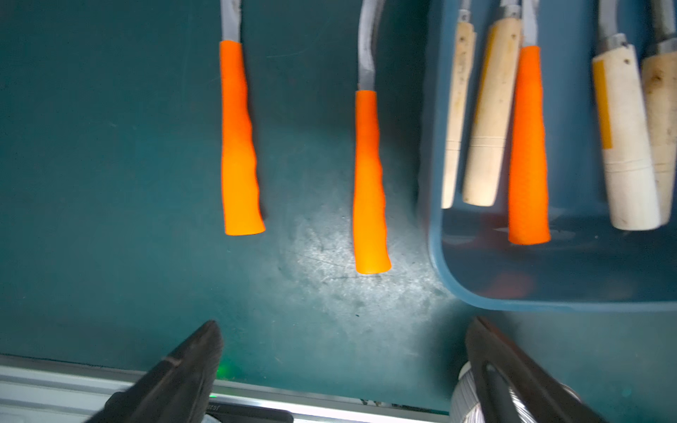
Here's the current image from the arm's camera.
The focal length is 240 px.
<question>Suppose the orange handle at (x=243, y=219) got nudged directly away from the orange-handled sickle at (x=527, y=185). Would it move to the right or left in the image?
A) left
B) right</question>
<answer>A</answer>
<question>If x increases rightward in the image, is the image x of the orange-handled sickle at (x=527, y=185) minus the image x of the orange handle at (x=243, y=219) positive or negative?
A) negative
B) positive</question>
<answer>B</answer>
